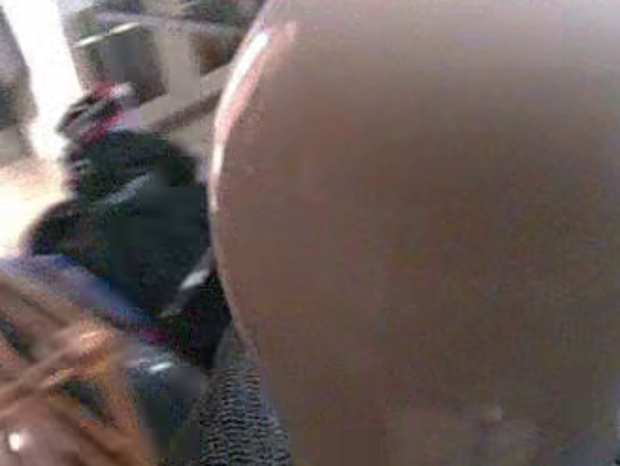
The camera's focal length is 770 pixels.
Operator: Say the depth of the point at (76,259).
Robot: approx. 0.991 metres
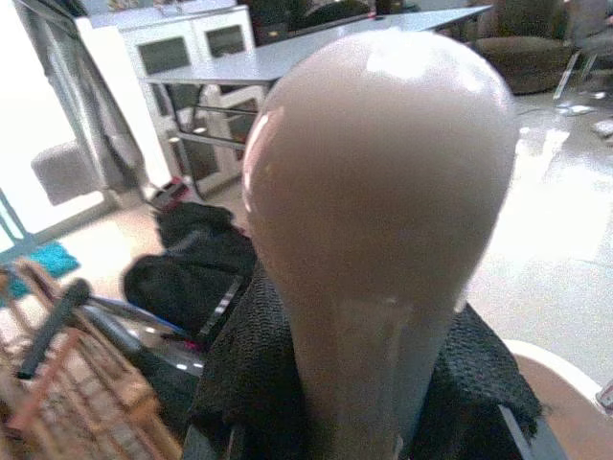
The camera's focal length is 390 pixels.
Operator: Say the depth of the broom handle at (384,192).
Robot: approx. 0.056 metres
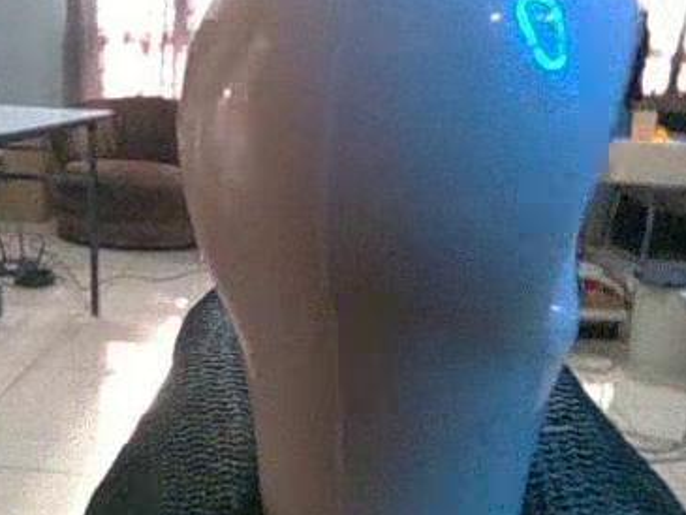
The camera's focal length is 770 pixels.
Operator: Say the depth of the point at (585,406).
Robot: approx. 0.069 metres
